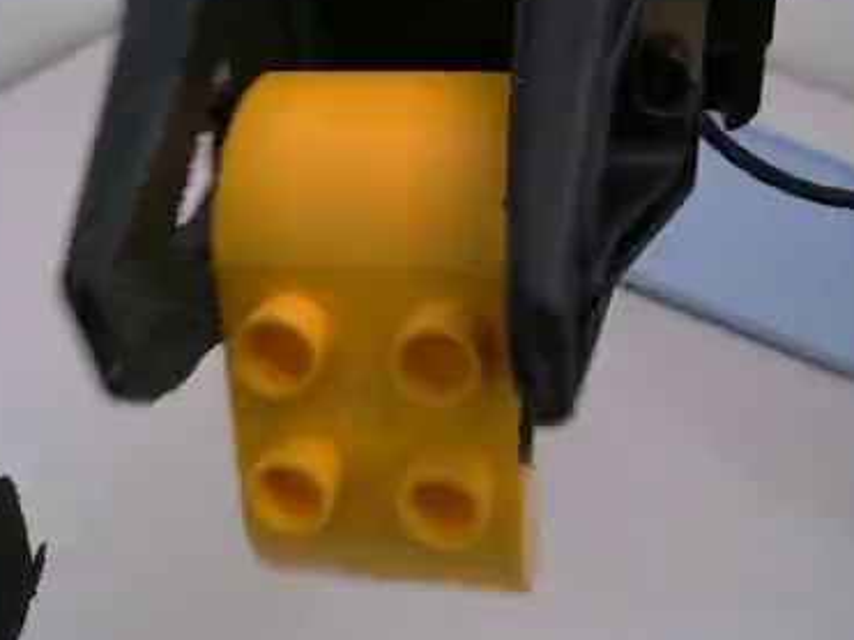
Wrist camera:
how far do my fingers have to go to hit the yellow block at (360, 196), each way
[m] left 0.010; up 0.035; forward 0.006
